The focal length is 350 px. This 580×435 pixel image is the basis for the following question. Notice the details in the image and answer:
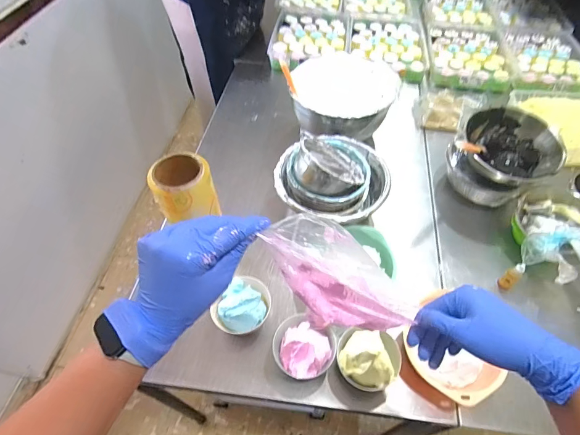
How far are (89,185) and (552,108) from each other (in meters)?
1.651

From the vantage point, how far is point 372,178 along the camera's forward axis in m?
0.855

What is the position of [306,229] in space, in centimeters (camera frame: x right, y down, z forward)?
(1.8, 1.2, 35.0)

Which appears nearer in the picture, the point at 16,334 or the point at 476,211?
the point at 476,211

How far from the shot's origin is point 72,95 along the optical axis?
129.3cm

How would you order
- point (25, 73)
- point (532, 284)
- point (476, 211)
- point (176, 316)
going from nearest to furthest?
point (176, 316) < point (532, 284) < point (476, 211) < point (25, 73)

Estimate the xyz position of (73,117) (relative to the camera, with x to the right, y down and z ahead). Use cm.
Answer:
(-77.4, -36.0, 130.2)

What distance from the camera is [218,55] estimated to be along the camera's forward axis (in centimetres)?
126.6

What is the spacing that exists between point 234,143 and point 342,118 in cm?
35.8

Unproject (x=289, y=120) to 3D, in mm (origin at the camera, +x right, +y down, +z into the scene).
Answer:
(0, -299, 1076)

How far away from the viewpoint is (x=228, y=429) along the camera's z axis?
48.09 inches

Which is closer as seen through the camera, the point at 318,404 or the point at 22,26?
the point at 318,404

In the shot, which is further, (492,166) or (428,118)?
(428,118)

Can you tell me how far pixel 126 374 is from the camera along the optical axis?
12.48 inches

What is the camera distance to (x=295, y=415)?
1.229 meters

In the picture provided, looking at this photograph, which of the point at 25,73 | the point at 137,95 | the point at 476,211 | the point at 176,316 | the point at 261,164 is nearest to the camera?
the point at 176,316

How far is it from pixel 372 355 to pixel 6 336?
1.172 metres

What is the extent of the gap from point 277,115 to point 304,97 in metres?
0.202

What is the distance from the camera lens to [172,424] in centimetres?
123.6

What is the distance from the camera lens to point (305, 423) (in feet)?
4.006

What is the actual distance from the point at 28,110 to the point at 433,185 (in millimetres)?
1256

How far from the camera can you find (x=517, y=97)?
107.1 cm

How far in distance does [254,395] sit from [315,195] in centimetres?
41.4
